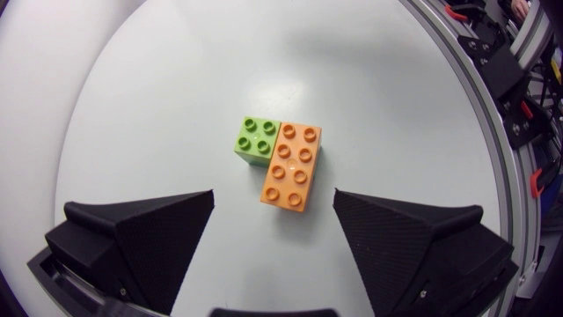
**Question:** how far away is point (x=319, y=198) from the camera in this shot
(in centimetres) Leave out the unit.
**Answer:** 16.3

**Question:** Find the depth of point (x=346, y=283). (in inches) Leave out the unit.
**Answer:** 5.1

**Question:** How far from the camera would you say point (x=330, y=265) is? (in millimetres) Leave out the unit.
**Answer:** 140

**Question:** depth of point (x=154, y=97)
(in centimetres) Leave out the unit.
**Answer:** 26.0

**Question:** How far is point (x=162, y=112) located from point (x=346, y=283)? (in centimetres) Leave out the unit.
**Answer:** 28.9

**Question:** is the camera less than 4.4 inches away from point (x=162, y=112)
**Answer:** no

